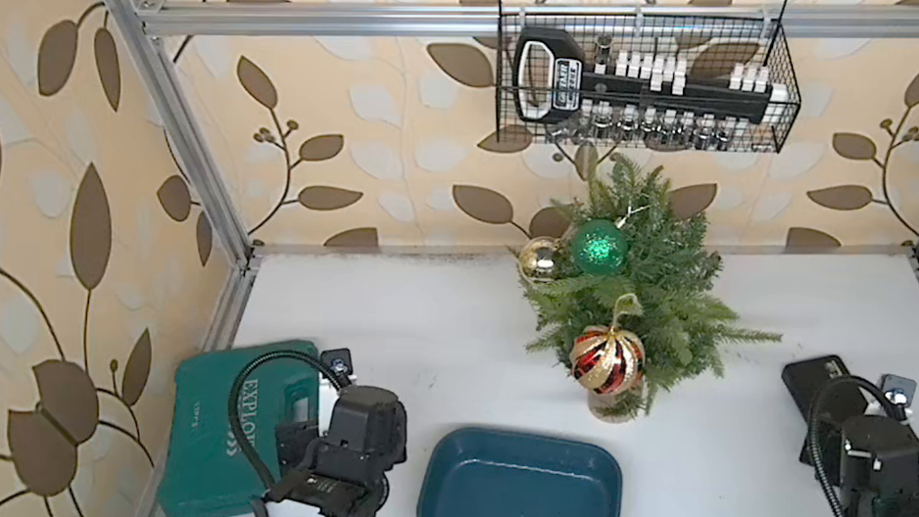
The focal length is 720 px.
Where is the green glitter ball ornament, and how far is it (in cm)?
(601, 247), 71.8 cm
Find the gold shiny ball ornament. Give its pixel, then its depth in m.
(541, 259), 0.799 m
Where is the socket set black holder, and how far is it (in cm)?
(552, 81), 86.8 cm
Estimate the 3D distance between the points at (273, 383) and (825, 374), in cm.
78.7
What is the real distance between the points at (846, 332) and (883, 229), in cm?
23.8
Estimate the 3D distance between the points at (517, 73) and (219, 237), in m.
0.64
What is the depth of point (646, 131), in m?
0.91
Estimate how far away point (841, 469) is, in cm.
71.0
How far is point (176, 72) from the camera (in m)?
1.02
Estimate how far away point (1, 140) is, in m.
0.73
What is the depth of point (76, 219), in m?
0.85
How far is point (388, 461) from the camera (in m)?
0.81
